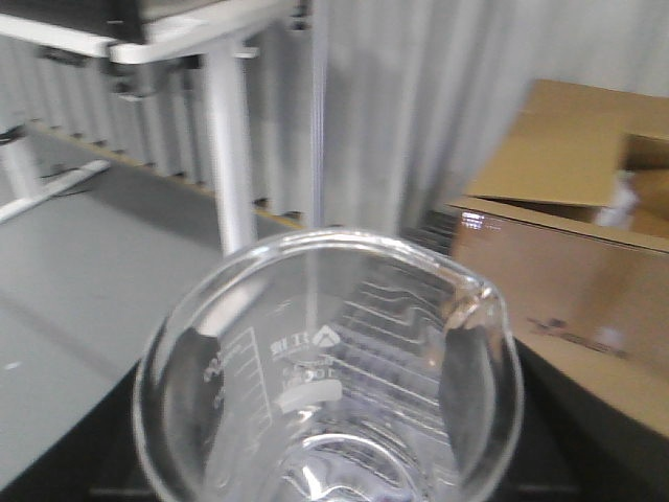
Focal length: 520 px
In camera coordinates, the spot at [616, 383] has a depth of 942 mm.
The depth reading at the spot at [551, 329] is 945 mm.
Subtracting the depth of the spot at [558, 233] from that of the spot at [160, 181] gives 1316 mm.
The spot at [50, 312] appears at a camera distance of 1552 mm.
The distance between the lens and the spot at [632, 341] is 884 mm.
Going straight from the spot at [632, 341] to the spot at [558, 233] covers 237 mm.
